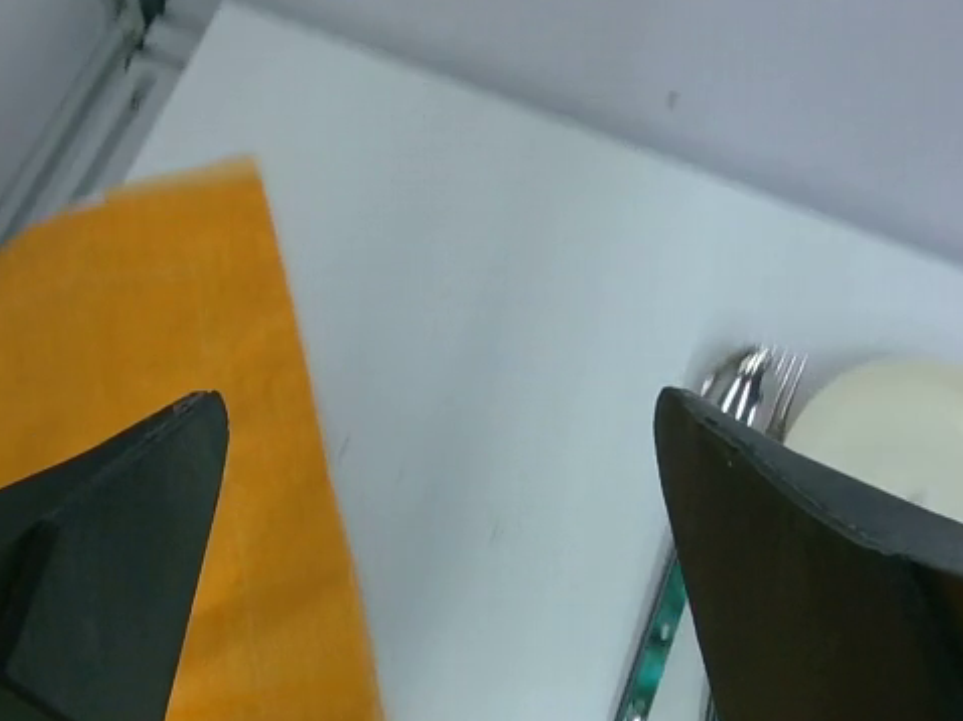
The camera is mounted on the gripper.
> Should the camera pan left to bring the cloth located at (138, 299) to the centre of the shot?
[A] no
[B] yes
[B]
> To centre the plate located at (921, 429) in a zoomed-in view, which direction should the image itself be dragged, left or right?
[A] left
[B] right
[A]
> Scanning sideways across the image, starting from which edge, right or left, would the plate located at (921, 429) turn up sooner?
[A] right
[B] left
[A]
